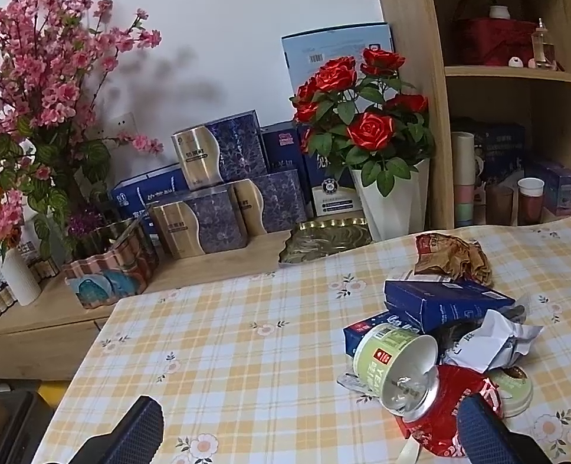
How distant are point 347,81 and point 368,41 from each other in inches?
12.92

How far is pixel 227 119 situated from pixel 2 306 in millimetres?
1045

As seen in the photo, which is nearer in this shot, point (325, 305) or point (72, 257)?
point (325, 305)

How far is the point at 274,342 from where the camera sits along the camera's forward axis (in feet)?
1.780

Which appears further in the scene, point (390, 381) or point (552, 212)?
point (552, 212)

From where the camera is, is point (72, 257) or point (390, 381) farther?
point (72, 257)

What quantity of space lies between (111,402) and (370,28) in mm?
963

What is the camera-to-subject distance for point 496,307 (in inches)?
15.51

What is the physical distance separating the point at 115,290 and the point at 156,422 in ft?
2.721

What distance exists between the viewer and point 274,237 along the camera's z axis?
950 mm

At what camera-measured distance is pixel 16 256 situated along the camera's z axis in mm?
983

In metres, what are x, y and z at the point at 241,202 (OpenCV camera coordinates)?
(-0.114, -0.079, 0.941)

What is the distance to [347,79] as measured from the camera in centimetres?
58.2

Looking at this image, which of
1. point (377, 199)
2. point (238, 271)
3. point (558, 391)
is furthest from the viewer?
point (238, 271)

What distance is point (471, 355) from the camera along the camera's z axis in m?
0.331

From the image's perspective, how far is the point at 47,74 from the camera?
736 millimetres

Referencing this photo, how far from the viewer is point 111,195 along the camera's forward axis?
3.368ft

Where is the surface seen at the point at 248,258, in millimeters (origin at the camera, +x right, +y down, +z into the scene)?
(-91, 64, 884)

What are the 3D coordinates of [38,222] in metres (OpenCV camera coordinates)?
(-0.804, -0.065, 0.990)

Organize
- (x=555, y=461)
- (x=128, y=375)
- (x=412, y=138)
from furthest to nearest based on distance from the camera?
(x=412, y=138), (x=128, y=375), (x=555, y=461)

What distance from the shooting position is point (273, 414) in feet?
1.370

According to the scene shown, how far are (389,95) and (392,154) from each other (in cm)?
18.0

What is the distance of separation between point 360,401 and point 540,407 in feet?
0.760
